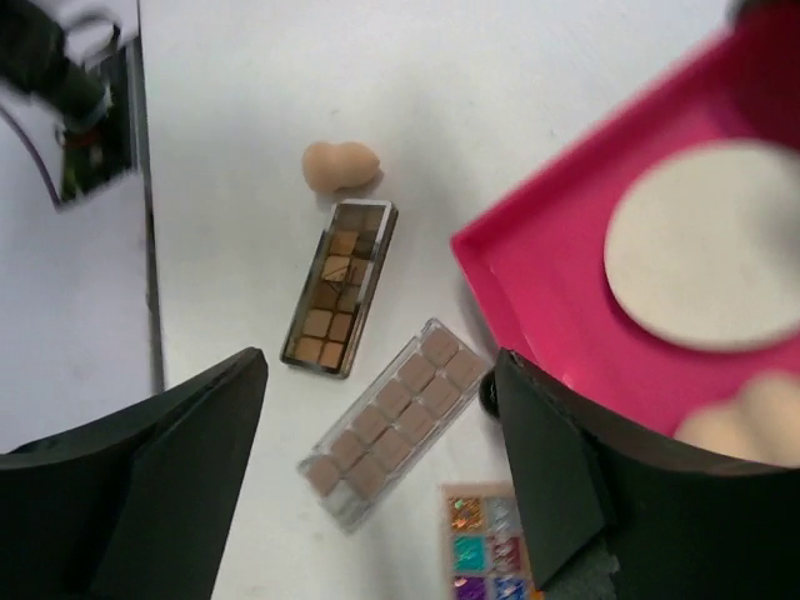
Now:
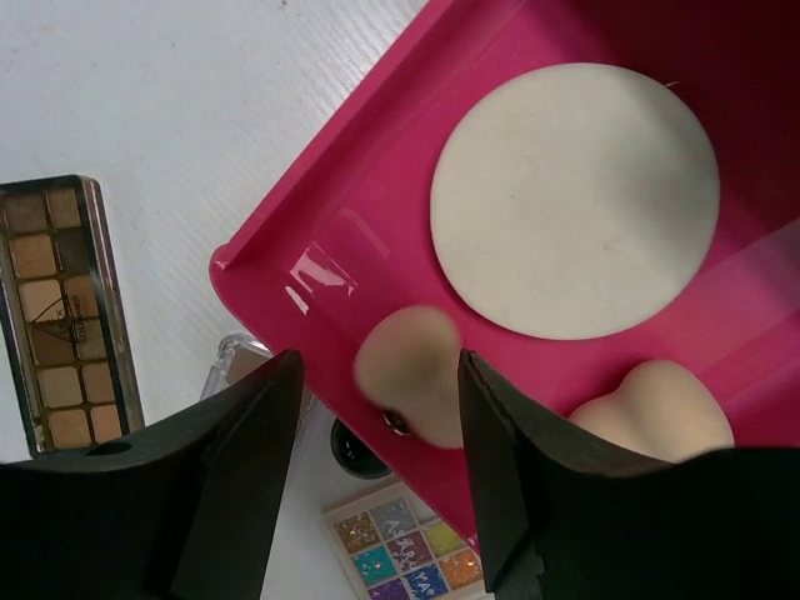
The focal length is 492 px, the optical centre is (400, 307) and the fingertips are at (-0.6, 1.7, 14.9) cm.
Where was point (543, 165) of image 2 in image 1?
[700, 213]
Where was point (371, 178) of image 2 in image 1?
[569, 210]
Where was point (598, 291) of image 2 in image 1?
[731, 310]
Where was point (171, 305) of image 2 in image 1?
[406, 292]
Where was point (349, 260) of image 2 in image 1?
[537, 262]
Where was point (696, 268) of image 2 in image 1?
out of view
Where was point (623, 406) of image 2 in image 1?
[741, 411]
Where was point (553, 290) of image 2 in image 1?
[692, 303]
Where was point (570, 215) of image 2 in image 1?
[717, 250]
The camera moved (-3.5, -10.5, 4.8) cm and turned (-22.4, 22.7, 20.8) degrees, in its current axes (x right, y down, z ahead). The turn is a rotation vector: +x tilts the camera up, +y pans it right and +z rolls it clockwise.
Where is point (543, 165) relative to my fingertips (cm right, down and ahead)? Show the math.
Match in image 1: (700, 213)
Lens distortion: small
With the camera's turn undone = (700, 213) rotated by (22.4, -22.7, -20.8) degrees = (420, -60)
Disparity in y = -60 - 165 = -225 px
Pixels from centre = -60 - 307 = -367 px
Depth = (focal length * move down - pixels from centre * move ahead) / disparity = (492 * (-10.5) - (-367) * 4.8) / (-225) = (-5166 - (-1761.6)) / (-225) = -3404.4 / (-225) = 15.1 cm
Right of the camera = (x - centre x) * depth / focal length = (543 - 400) * 15.1 / 492 = 4.4 cm
Down from the camera = (y - centre y) * depth / focal length = (165 - 307) * 15.1 / 492 = -4.4 cm
Offset = (right, down, depth) - fingertips = (4.4, -4.4, 15.1) - (-0.6, 1.7, 14.9) = (5.0, -6.1, 0.2) cm
Between the fingers? no
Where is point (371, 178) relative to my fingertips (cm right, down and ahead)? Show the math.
Match in image 1: (569, 210)
Lens distortion: small
With the camera's turn undone = (569, 210) rotated by (22.4, -22.7, -20.8) degrees = (291, -36)
Disparity in y = -36 - 178 = -214 px
Pixels from centre = -36 - 307 = -343 px
Depth = (focal length * move down - pixels from centre * move ahead) / disparity = (492 * (-10.5) - (-343) * 4.8) / (-214) = (-5166 - (-1646.4)) / (-214) = -3519.6 / (-214) = 16.4 cm
Right of the camera = (x - centre x) * depth / focal length = (371 - 400) * 16.4 / 492 = -1.0 cm
Down from the camera = (y - centre y) * depth / focal length = (178 - 307) * 16.4 / 492 = -4.3 cm
Offset = (right, down, depth) - fingertips = (-1.0, -4.3, 16.4) - (-0.6, 1.7, 14.9) = (-0.4, -6.0, 1.5) cm
Between the fingers? no
